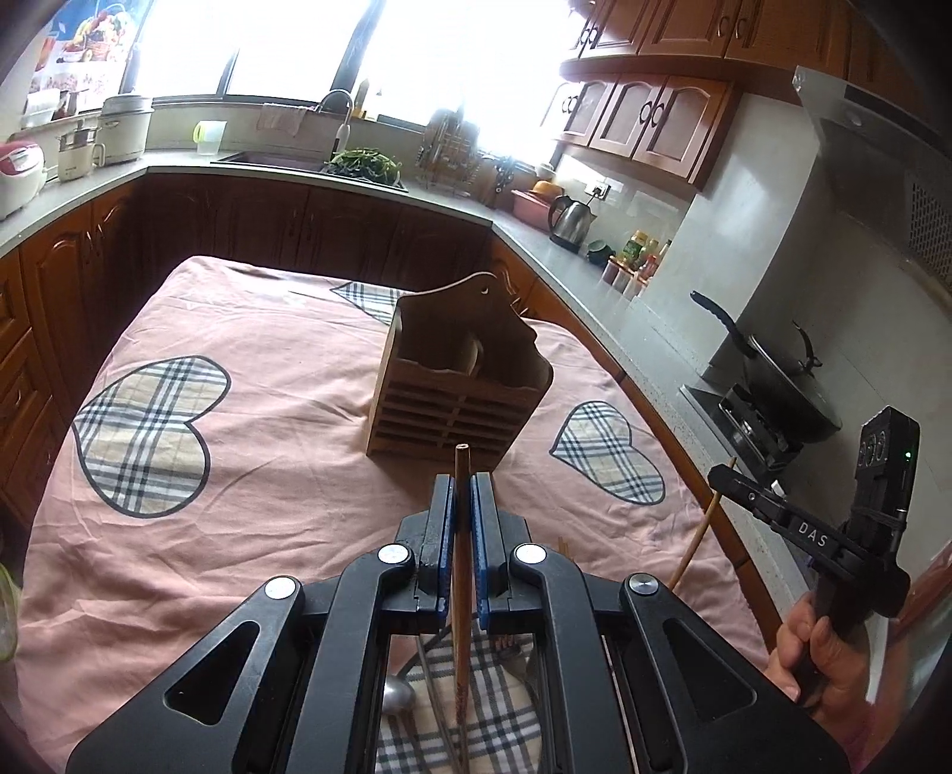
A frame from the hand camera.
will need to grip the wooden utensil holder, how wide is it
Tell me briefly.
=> It measures about 0.153 m.
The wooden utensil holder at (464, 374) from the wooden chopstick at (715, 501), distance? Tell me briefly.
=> They're about 0.226 m apart.
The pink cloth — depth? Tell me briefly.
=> I'd say 0.295 m.
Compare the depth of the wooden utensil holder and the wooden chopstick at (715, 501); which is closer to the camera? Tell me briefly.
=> The wooden chopstick is closest.
